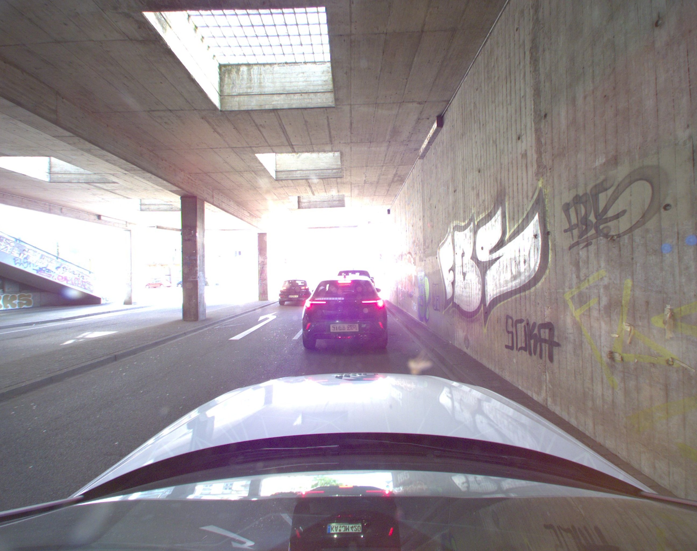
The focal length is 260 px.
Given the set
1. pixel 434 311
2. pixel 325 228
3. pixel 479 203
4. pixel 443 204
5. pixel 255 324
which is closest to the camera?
pixel 479 203

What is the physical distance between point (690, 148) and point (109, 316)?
16406 millimetres

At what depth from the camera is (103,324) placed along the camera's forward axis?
9129 millimetres

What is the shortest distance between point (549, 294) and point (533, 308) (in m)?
0.29

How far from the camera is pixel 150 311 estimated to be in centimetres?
1274

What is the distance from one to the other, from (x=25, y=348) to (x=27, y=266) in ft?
32.9

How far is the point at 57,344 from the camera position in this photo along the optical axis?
6.24 metres

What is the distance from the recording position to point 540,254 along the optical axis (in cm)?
281

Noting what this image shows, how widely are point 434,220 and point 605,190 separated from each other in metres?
4.38

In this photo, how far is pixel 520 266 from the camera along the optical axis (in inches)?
125

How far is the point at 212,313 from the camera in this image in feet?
33.3

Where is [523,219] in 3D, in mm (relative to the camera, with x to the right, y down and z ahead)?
(2003, -633, 3071)

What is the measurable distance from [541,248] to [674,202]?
1113mm

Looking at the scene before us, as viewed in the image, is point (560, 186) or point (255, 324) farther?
point (255, 324)

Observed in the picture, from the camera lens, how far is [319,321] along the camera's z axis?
205 inches

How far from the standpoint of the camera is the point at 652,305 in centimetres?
179

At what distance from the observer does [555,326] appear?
2621 mm

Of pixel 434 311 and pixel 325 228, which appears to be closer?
pixel 434 311

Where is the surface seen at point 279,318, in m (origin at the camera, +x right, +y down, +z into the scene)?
(-2.63, 1.57, 9.34)

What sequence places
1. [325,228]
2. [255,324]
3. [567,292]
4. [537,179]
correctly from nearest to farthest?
1. [567,292]
2. [537,179]
3. [255,324]
4. [325,228]

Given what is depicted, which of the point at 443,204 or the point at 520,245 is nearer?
the point at 520,245

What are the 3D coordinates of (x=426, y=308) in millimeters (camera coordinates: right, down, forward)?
(2029, 939, 7224)

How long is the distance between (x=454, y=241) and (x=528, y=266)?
7.22 ft
